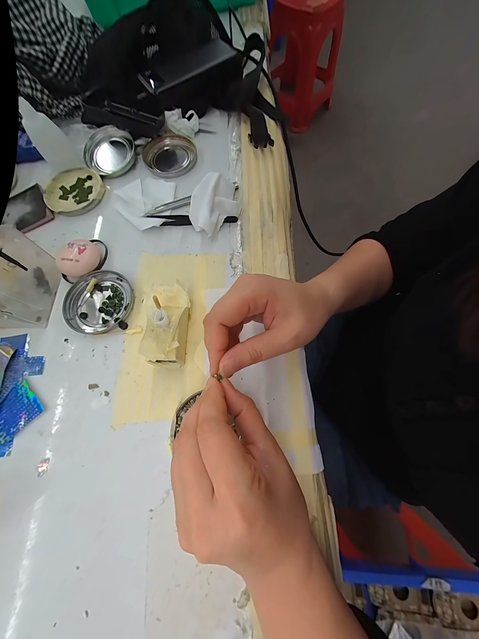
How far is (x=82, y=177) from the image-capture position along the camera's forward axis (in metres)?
0.33

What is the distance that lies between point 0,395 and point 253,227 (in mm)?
341

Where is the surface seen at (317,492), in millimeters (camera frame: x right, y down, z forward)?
(71, 158, 206)

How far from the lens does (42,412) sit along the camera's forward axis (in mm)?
236

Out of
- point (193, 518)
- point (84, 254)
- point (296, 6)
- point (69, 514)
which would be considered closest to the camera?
point (193, 518)

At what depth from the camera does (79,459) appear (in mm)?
221

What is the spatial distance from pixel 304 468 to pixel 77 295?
12.37 inches

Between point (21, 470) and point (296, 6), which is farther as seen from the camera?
point (296, 6)

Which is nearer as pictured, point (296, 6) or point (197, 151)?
point (197, 151)

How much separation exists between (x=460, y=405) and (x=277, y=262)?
0.21 meters

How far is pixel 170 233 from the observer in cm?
30.0

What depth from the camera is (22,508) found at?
21.2 centimetres

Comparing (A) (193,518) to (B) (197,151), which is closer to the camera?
(A) (193,518)

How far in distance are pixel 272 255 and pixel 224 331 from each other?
0.517 ft

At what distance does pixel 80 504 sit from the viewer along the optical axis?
21.1cm

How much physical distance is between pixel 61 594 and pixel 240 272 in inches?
13.33

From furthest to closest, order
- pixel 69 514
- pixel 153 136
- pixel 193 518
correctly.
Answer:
pixel 153 136, pixel 69 514, pixel 193 518

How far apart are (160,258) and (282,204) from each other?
0.18 m

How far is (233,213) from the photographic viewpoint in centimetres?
29.5

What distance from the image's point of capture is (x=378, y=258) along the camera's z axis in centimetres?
27.4

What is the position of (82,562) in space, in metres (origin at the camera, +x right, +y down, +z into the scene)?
(-0.137, 0.212, 0.197)

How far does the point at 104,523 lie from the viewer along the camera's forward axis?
206 millimetres

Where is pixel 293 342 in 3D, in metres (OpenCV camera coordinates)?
(0.041, 0.017, 0.174)
